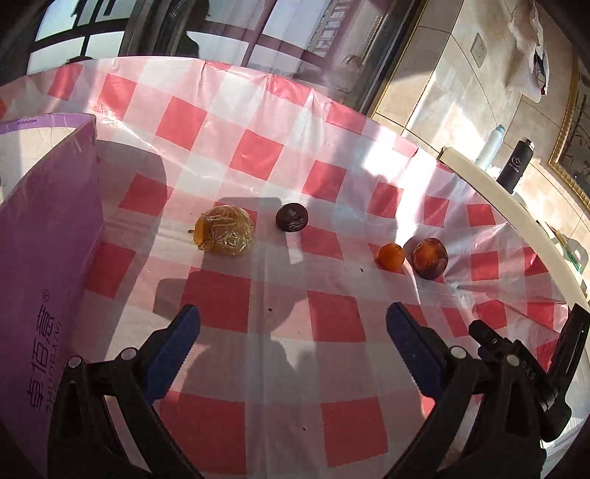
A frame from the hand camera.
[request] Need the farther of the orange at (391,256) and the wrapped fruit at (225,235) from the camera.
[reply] the orange
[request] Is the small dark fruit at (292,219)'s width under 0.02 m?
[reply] no
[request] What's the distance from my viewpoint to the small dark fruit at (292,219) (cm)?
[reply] about 26.5 cm
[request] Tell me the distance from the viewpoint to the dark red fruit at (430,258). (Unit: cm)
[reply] about 30.0 cm
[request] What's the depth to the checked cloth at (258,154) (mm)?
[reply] about 275 mm
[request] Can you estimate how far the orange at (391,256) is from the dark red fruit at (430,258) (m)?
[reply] about 0.077 m
